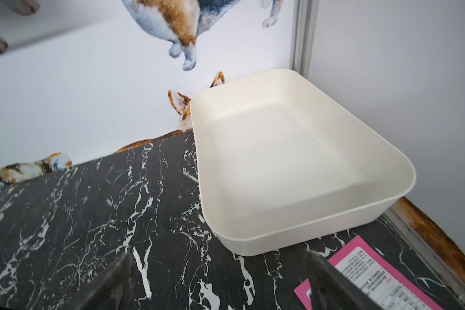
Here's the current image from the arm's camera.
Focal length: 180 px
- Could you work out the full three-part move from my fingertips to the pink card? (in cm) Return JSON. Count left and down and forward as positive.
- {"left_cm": -17, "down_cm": 11, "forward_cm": 8}
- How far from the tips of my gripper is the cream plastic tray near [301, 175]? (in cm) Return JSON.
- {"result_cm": 26}
